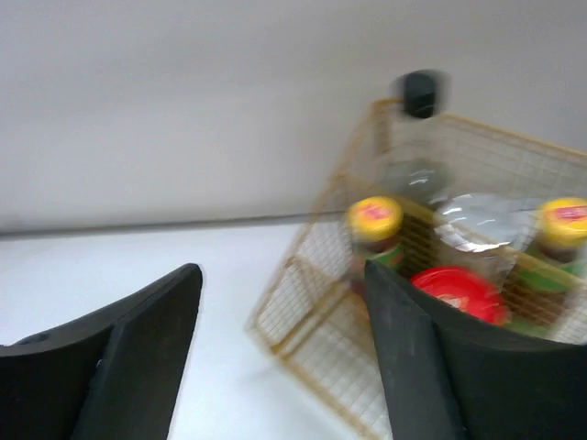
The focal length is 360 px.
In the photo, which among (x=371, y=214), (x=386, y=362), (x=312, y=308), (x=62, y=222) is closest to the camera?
(x=386, y=362)

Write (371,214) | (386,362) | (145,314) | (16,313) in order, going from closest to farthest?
(145,314) → (386,362) → (371,214) → (16,313)

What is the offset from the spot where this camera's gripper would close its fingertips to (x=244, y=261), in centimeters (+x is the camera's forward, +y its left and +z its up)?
(39.7, 7.1, -4.0)

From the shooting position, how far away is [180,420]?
16.45 inches

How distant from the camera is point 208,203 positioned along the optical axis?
602 millimetres

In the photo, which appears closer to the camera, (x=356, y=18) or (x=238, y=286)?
(x=356, y=18)

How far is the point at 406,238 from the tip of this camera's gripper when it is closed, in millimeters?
177

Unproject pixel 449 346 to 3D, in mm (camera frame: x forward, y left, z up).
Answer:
(68, -29, -24)

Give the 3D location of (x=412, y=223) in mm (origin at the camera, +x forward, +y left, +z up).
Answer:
(295, -95, -1)

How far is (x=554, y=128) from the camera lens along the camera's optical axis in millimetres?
435

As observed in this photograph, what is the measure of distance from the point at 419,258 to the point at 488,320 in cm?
8.0

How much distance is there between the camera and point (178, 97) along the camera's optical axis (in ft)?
1.48

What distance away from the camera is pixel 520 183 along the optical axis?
500mm

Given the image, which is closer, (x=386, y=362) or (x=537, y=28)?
(x=386, y=362)

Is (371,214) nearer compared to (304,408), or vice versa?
(371,214)

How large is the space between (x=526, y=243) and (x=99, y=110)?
0.51 m

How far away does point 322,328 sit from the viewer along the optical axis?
452 millimetres

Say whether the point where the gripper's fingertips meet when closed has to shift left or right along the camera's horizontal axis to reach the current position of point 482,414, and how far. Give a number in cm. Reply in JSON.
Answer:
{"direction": "right", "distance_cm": 3.7}

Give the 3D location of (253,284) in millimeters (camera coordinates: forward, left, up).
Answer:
(516, 59, -88)

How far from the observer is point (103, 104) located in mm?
468

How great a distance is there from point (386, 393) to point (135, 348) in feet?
0.26

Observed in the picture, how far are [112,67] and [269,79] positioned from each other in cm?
18.8

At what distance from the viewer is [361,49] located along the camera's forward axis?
385 mm

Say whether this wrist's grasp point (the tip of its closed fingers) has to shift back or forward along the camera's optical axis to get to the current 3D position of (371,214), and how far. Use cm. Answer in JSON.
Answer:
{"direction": "forward", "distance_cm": 11.1}

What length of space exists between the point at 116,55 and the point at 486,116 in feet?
1.45

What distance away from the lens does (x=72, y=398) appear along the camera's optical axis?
64 millimetres

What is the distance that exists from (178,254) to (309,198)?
0.752 ft
